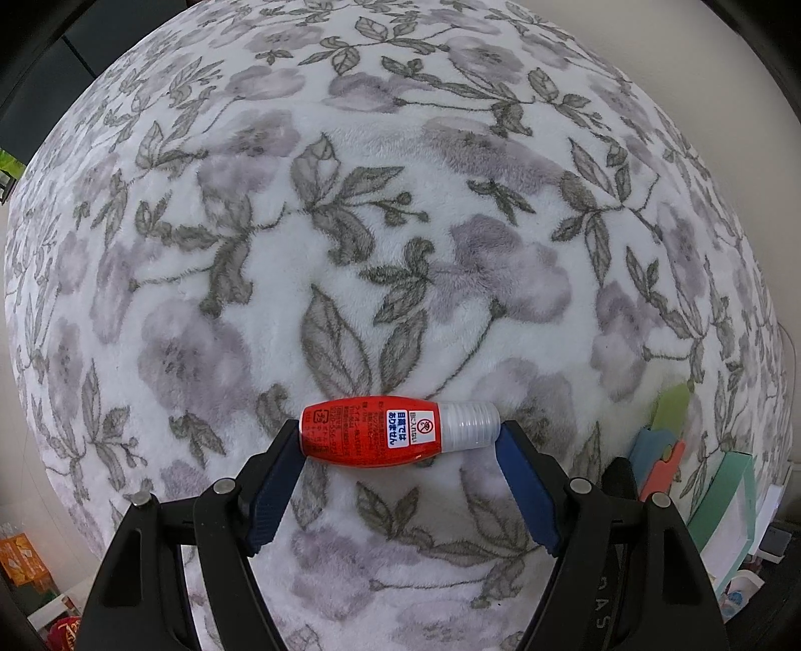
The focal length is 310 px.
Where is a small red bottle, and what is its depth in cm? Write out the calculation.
Pixel: (371, 430)
Opposite edges: (399, 396), (401, 463)
Size in the image = √((401 - 399)² + (463 - 396)²) = 67 px
Actual size ≈ 2.5 cm
Distance = focal length · actual size / size in the image = 310 · 2.5 / 67 = 11.6 cm
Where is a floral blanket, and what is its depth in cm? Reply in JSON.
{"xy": [293, 204], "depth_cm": 13.0}
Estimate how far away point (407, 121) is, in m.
0.136
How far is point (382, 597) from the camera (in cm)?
11.9
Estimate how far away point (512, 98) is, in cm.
14.6
